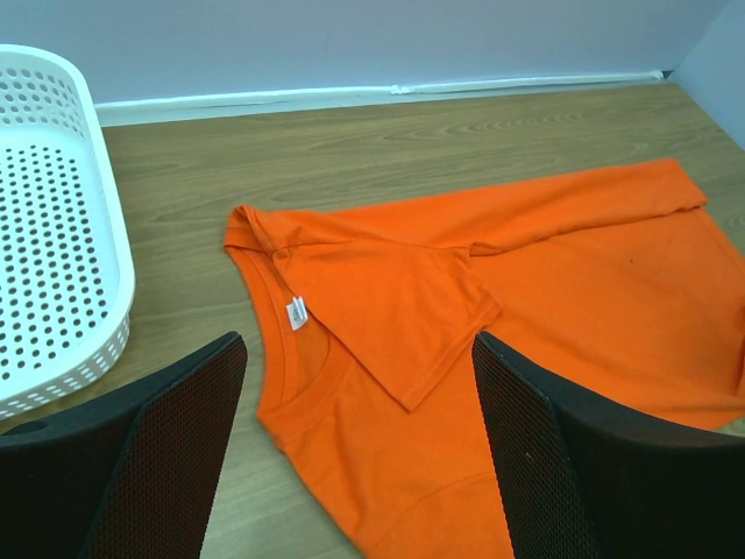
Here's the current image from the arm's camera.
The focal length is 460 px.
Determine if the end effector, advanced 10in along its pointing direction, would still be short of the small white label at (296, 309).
nope
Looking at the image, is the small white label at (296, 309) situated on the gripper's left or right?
left
